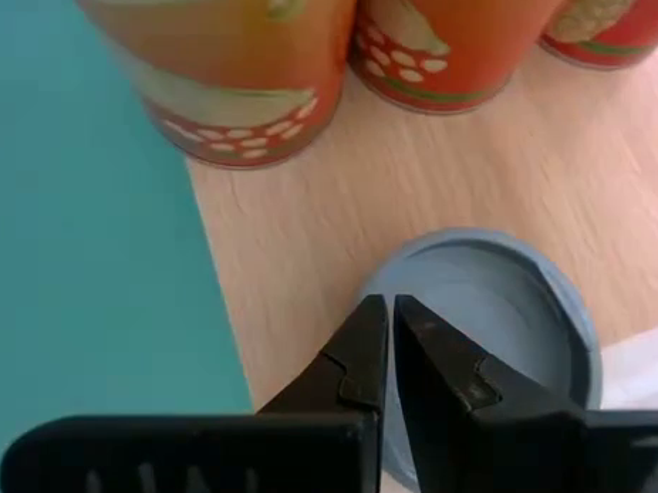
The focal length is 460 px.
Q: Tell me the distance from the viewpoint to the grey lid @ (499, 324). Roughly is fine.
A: Somewhere near 13 cm.
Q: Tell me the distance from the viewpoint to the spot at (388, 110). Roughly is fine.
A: Somewhere near 16 cm.
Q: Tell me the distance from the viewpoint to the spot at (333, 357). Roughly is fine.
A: Somewhere near 7 cm.
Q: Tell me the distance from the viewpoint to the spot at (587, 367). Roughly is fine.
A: Somewhere near 13 cm.
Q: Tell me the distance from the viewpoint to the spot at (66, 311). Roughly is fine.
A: Somewhere near 16 cm.
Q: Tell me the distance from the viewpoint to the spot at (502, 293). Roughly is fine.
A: Somewhere near 13 cm.
